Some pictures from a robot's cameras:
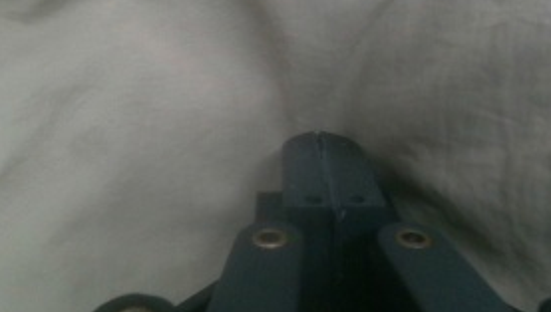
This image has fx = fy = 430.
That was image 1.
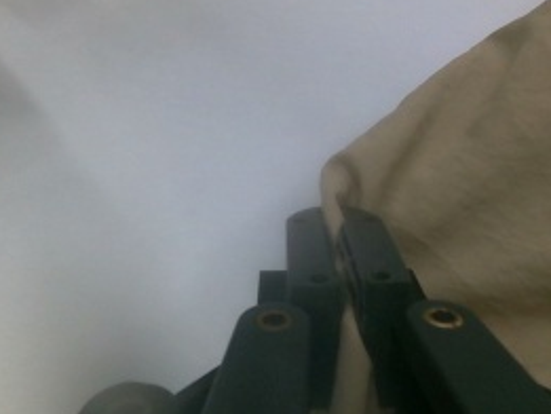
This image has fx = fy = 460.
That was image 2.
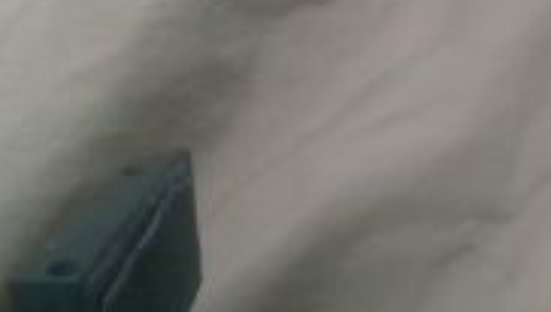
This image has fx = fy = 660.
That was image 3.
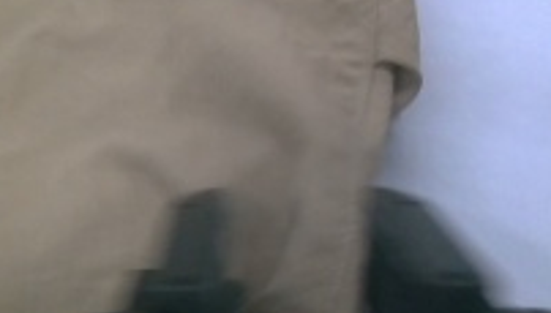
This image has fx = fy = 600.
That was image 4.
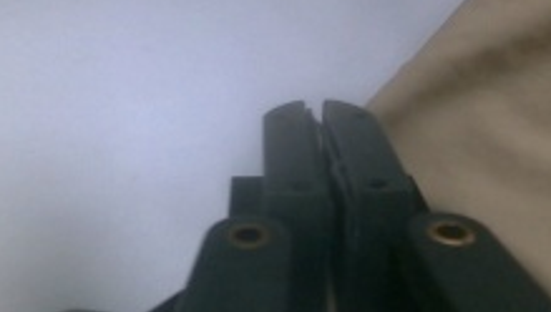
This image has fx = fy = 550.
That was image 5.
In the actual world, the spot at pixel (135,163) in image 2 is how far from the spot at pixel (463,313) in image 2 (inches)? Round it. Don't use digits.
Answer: Four inches
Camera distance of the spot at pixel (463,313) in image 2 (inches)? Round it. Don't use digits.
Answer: Three inches
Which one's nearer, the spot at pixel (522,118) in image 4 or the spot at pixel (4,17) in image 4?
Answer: The spot at pixel (522,118) in image 4
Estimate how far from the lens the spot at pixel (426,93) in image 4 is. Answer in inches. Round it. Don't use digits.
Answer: Six inches
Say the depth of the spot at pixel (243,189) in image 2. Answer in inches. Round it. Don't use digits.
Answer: Five inches
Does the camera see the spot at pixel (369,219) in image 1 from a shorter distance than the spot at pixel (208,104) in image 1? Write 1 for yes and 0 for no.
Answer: 1
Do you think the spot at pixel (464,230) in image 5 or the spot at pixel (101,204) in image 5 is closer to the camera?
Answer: The spot at pixel (464,230) in image 5
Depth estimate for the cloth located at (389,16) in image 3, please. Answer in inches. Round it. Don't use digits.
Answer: Eight inches
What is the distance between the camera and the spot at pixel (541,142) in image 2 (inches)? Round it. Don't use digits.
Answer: Five inches
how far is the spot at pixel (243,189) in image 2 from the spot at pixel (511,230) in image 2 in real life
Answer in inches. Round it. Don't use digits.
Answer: Three inches
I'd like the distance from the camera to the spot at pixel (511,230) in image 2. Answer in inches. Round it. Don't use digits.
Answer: Four inches
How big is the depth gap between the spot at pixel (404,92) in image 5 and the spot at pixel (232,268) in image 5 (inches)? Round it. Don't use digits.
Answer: Two inches
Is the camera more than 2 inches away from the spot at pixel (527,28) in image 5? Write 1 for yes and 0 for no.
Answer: 1
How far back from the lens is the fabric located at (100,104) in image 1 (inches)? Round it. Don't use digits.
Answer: Five inches
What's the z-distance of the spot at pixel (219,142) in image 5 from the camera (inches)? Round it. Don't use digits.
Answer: Five inches
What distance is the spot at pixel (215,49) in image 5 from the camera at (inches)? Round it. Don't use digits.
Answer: Six inches
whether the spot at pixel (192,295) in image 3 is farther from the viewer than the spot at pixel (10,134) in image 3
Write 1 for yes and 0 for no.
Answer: 0
